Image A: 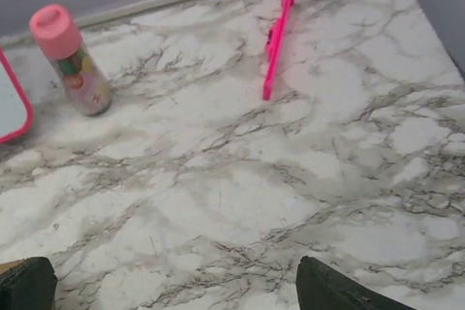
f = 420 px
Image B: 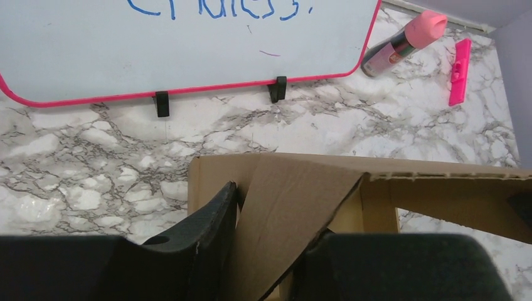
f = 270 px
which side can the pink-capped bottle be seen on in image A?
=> left
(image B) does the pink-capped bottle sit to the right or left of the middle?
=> right
